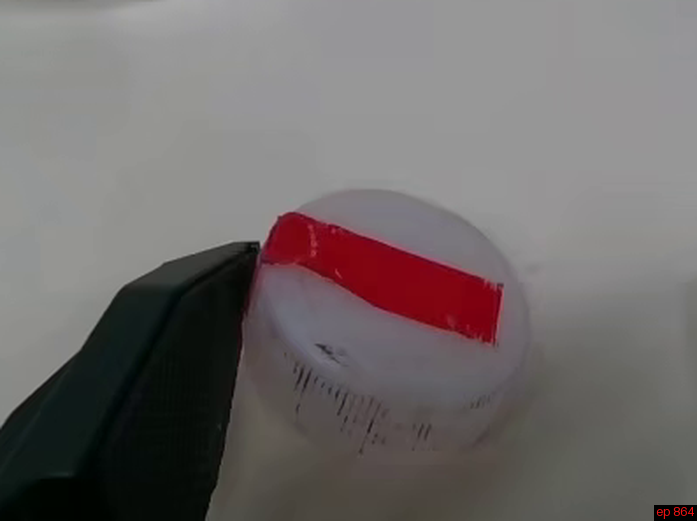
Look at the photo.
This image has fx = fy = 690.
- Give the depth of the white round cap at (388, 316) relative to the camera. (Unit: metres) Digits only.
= 0.086
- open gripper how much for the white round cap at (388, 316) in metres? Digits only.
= 0.037
